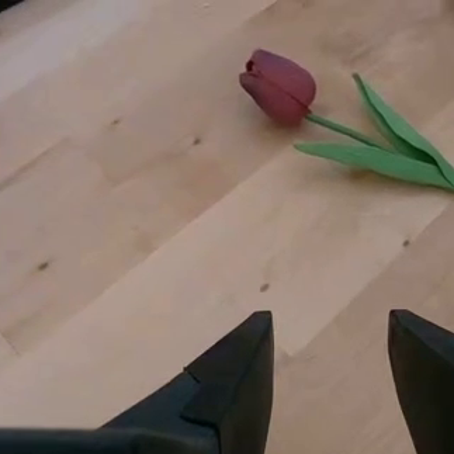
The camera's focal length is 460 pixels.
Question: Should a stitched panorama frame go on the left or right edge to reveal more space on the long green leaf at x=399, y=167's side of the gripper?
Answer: right

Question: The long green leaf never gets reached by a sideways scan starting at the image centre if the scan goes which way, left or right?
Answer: left

